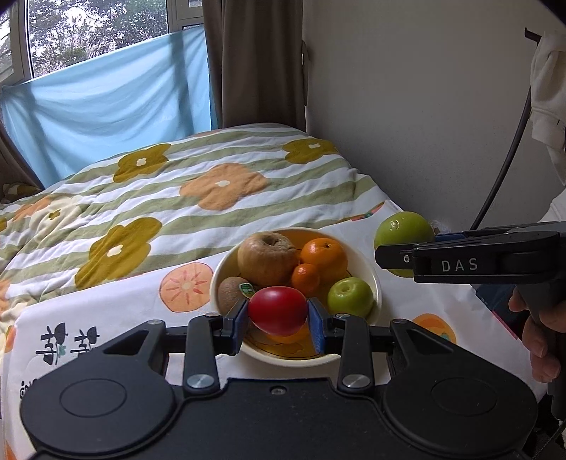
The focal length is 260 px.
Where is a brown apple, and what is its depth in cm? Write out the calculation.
Location: (265, 258)
Opposite edges: (237, 263), (298, 255)
Apparent span = sqrt((298 - 237)^2 + (263 - 255)^2) = 62 px
True span ≈ 7.1 cm
Depth = focal length * true span / apparent span = 260 * 7.1 / 62 = 29.8 cm
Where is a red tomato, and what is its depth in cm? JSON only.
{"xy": [278, 310], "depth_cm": 13.4}
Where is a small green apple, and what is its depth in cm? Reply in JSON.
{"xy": [350, 296], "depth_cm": 26.4}
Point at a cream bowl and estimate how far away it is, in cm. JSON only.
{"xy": [226, 262], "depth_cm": 32.9}
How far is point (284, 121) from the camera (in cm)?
143.5
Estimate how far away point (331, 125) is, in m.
1.20
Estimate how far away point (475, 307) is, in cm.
24.3
